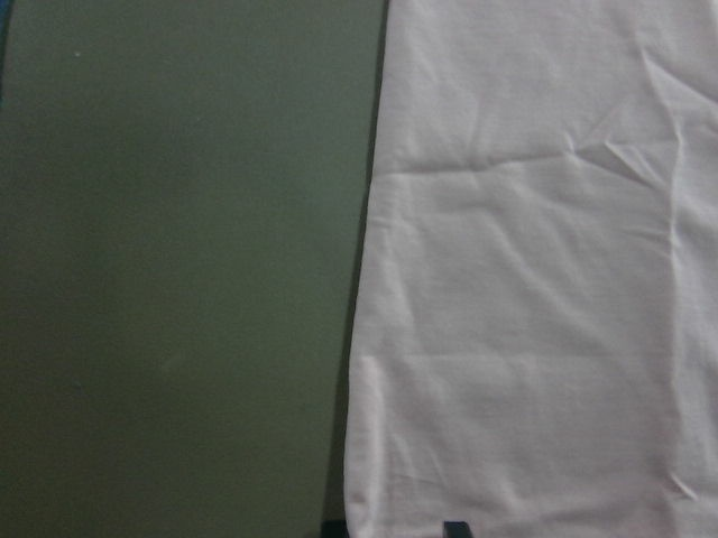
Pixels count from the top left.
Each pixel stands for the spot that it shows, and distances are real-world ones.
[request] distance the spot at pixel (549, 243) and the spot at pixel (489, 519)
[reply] ~9.0 cm
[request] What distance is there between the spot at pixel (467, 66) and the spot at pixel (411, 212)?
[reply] ~5.6 cm
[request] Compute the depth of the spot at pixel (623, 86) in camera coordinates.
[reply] ~18.4 cm
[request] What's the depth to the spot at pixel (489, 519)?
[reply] ~16.0 cm
